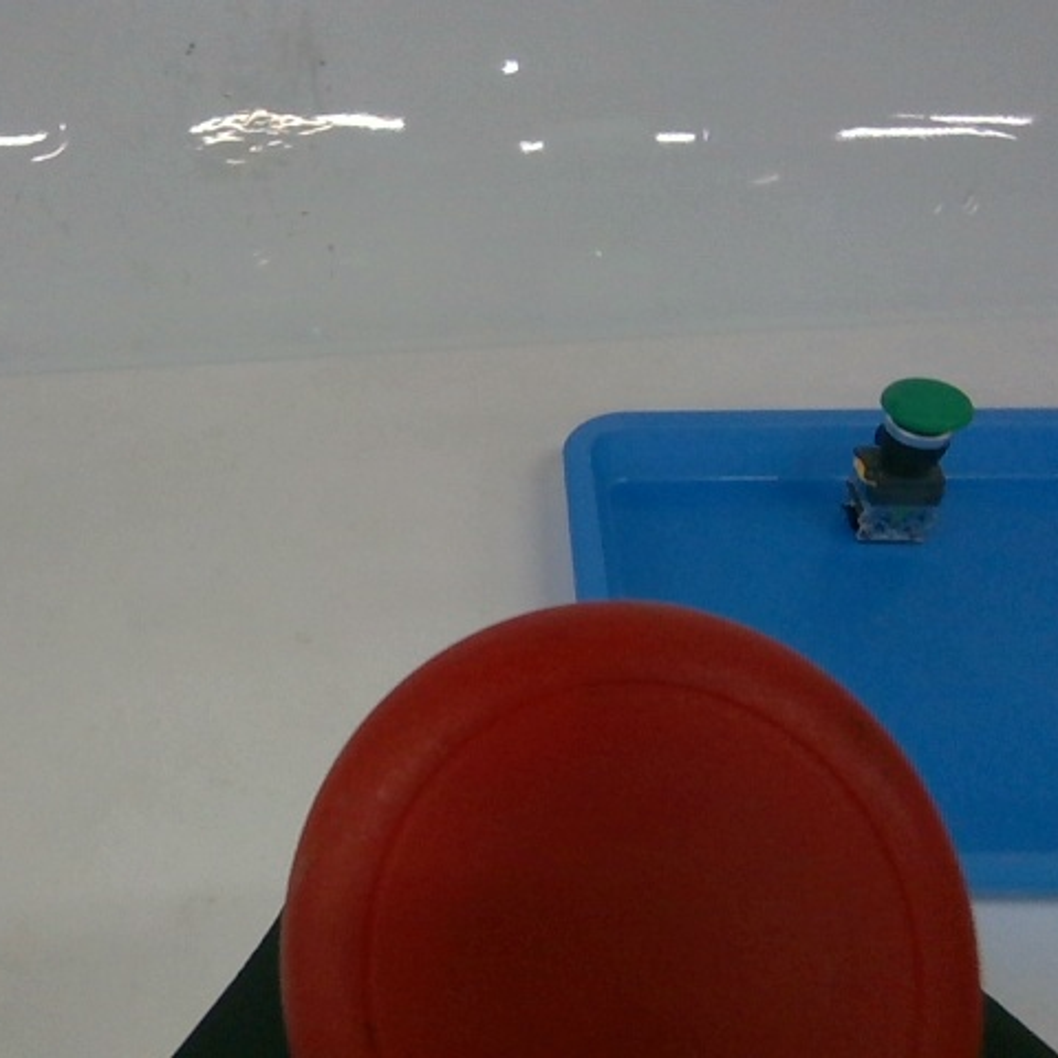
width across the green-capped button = 3.8 centimetres.
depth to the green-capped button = 39.3 centimetres.
